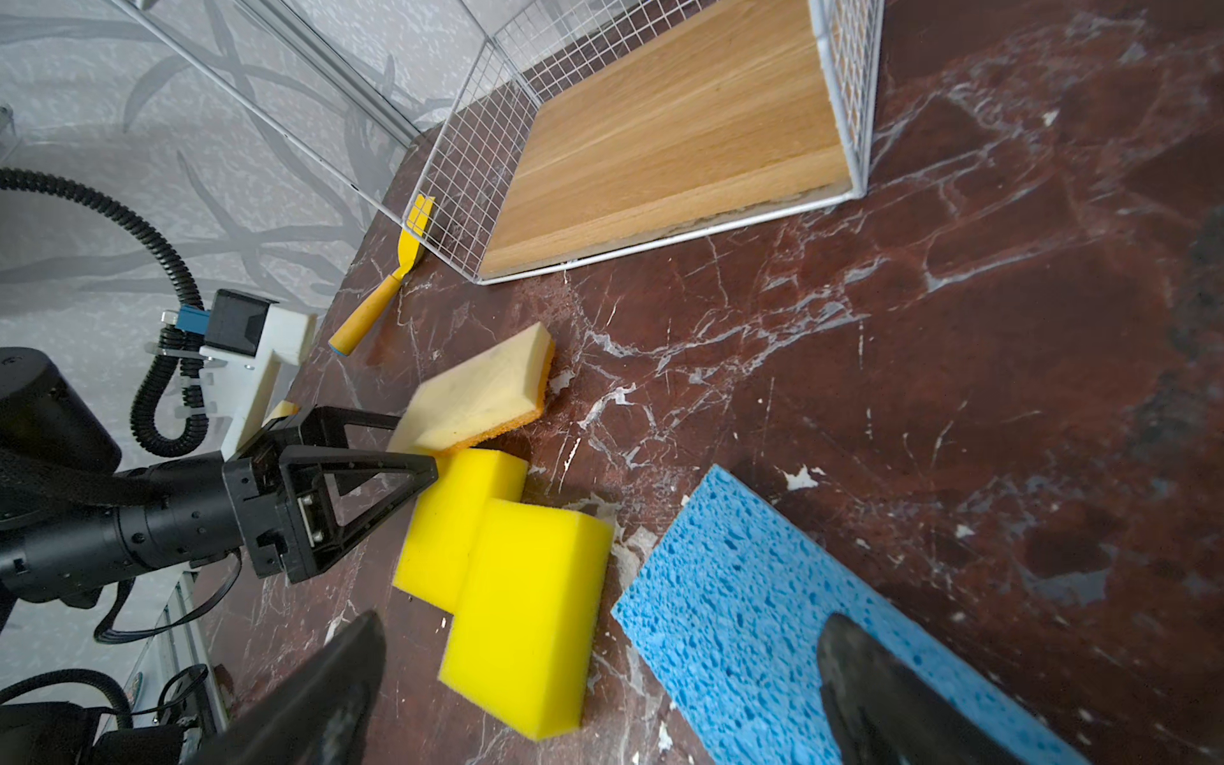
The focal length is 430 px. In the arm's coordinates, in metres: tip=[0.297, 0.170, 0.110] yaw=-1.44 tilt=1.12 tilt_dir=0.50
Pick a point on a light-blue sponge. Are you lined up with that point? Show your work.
Light-blue sponge: at (748, 609)
Spot straight below the gripper: (736, 639)
Gap right in the image ≈ 0.005 m
Gap up in the image ≈ 0.009 m
Image right, in the arm's axes = (cos(yaw), sin(yaw)) = (cos(-1.44), sin(-1.44)) = (0.130, -0.991)
Image up, in the arm's axes = (-sin(yaw), cos(yaw)) = (0.991, 0.130)
Move = gap right * image right + gap up * image up = 0.005 * (0.130, -0.991) + 0.009 * (0.991, 0.130) = (0.010, -0.004) m
Target = tip + move = (0.297, 0.170) + (0.010, -0.004) = (0.307, 0.166) m
Length of the move = sqrt(0.010^2 + (-0.004)^2) = 0.011 m
Lined up (within 0.02 m)? 0.011 < 0.02, so yes
